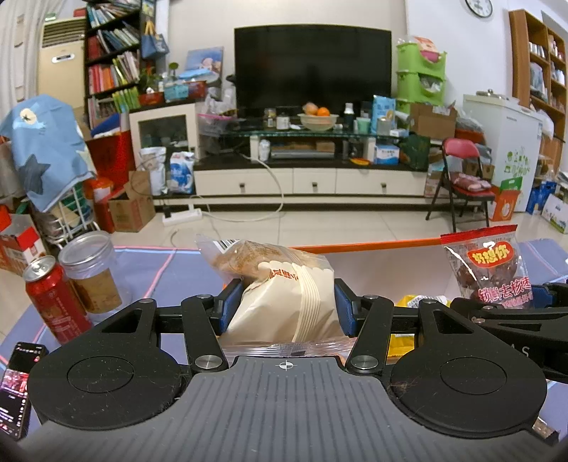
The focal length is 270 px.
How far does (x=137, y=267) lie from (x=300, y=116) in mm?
1262

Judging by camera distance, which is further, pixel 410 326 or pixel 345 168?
pixel 345 168

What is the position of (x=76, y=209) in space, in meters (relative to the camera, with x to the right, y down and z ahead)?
(-1.023, -0.065, 0.967)

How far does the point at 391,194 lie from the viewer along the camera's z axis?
4.815ft

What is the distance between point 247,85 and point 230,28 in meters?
0.642

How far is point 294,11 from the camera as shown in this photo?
1.519m

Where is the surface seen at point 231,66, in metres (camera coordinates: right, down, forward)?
(-0.439, -1.177, 1.723)

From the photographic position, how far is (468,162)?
4.444ft

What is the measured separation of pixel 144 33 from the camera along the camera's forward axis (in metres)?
1.318

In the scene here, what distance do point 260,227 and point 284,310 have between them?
4.158 ft

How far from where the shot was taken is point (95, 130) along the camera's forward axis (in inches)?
57.02

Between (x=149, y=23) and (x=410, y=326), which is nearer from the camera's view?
(x=410, y=326)

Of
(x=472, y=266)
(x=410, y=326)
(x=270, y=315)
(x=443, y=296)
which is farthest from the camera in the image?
(x=443, y=296)

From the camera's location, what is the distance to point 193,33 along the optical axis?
5.199ft

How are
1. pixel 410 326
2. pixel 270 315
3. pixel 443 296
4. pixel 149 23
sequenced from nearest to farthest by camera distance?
1. pixel 410 326
2. pixel 270 315
3. pixel 443 296
4. pixel 149 23

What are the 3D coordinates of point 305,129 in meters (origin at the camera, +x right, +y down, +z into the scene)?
(0.092, -0.534, 1.456)

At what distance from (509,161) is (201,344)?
2.075 m

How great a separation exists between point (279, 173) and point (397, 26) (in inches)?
61.99

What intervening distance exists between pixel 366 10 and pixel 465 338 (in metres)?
2.267

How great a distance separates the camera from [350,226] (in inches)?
54.22

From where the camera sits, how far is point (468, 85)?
162.8 cm

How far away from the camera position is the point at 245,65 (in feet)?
4.745
